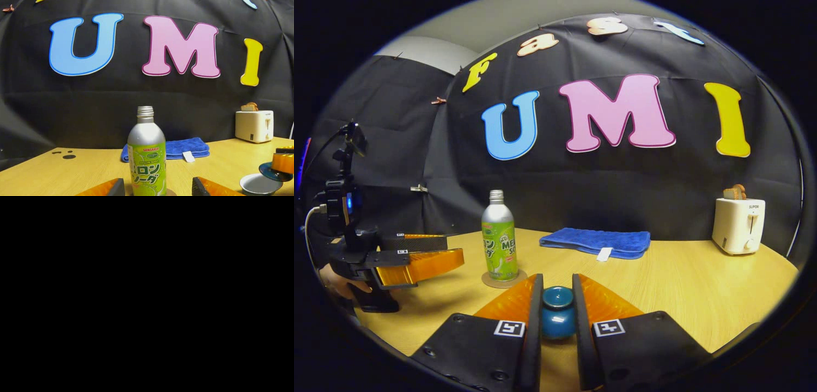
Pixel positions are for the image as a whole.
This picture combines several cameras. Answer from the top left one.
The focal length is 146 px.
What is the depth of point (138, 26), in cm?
49.2
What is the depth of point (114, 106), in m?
0.55
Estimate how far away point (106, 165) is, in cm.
41.8
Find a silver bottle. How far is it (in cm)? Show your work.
Pixel: (147, 160)
Opposite edges: (128, 157), (166, 155)
Apparent span = √((166 − 128)² + (157 − 155)²) = 38 px
Real span ≈ 5.8 cm
Depth = focal length × real span ÷ apparent span = 146 × 5.8 ÷ 38 = 22.3 cm
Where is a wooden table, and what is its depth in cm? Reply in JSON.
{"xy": [79, 174], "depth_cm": 33.0}
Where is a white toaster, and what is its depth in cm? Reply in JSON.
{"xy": [254, 126], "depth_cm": 58.6}
